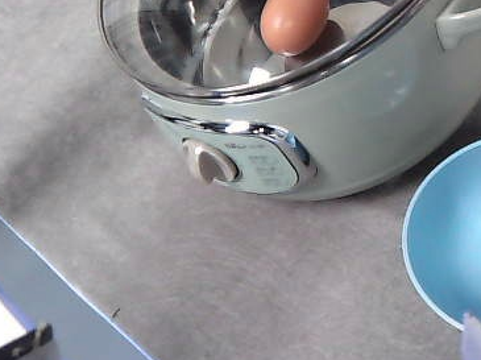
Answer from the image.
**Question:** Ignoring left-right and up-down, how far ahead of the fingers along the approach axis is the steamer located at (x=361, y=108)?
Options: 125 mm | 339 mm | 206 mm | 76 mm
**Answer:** 206 mm

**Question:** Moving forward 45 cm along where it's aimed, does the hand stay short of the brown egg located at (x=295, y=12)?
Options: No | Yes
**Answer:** No

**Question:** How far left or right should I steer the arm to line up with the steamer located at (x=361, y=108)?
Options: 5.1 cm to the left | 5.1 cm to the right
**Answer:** 5.1 cm to the right

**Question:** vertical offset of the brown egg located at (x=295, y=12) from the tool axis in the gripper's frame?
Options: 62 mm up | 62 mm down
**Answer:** 62 mm up

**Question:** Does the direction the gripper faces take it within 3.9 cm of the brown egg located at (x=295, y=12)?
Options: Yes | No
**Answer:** No

